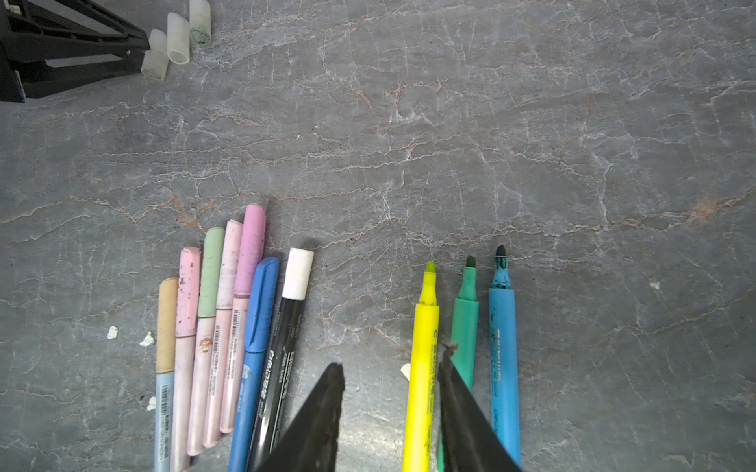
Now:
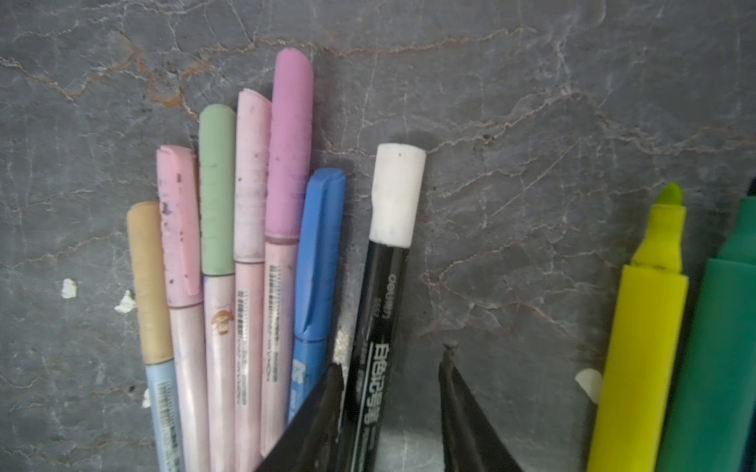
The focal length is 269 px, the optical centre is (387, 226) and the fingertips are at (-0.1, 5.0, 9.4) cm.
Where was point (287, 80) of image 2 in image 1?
[251, 217]
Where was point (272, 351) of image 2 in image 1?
[232, 359]
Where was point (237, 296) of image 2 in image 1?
[215, 329]
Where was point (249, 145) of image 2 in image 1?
[230, 247]
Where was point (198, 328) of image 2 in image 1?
[191, 350]
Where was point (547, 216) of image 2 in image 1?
[382, 279]
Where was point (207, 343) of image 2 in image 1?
[195, 358]
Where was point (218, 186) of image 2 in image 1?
[212, 268]
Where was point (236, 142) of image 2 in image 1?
[223, 246]
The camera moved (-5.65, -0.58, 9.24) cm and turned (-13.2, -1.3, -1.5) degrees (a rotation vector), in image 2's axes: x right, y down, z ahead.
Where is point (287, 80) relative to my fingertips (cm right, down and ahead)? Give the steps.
Match in image 1: (251, 217)
Lens distortion: small, but non-square pixels can throw off triangulation
Depth ≈ 8.6 cm
Right of the camera ≈ -3.2 cm
Down from the camera ≈ -4.4 cm
Offset = (right, down, depth) − fingertips = (-3.2, -4.4, 8.6) − (-0.1, 5.0, 9.4) = (-3.1, -9.4, -0.8) cm
Between the fingers? no
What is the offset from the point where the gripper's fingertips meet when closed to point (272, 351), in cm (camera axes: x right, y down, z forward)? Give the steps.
Match in image 1: (232, 359)
Lens distortion: small
With the camera's turn undone = (232, 359) rotated by (13.2, 1.3, 1.5) degrees = (249, 284)
Shift in y = 284 − 351 = -67 px
Pixels from centre = 284 − 226 = 58 px
Depth = (focal length × move down − pixels from centre × move ahead) ÷ shift = (269 × (-0.58) − 58 × 9.24) ÷ (-67) = (-156.02 − 535.92) ÷ (-67) = -691.94 ÷ (-67) = 10.3 cm
Right of the camera ≈ -4.4 cm
Down from the camera ≈ 4.5 cm
Offset = (right, down, depth) − fingertips = (-4.4, 4.5, 10.3) − (-0.1, 5.0, 9.4) = (-4.3, -0.5, 0.9) cm
Between the fingers? maybe
